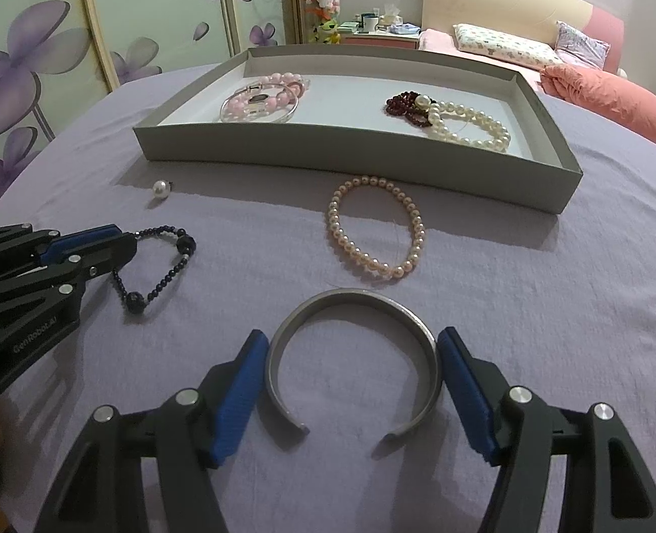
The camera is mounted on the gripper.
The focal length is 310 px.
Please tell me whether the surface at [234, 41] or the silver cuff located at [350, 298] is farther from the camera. surface at [234, 41]
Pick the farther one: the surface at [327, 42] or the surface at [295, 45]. surface at [327, 42]
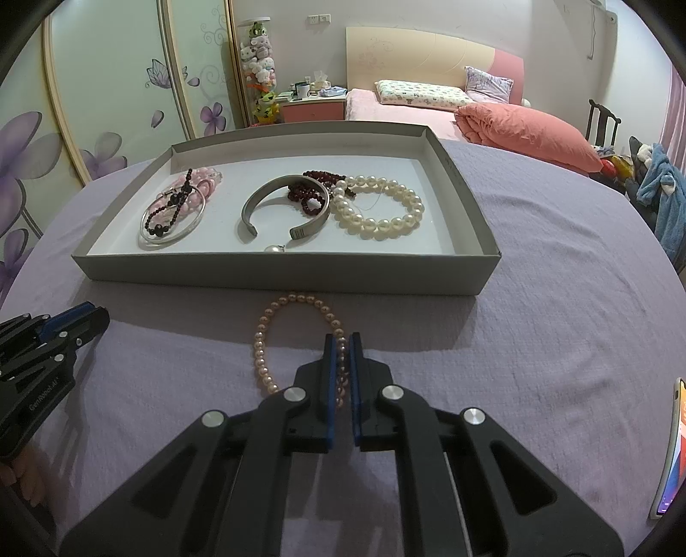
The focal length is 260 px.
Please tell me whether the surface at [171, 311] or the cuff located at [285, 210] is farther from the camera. cuff located at [285, 210]
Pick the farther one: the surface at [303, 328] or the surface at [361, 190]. surface at [361, 190]
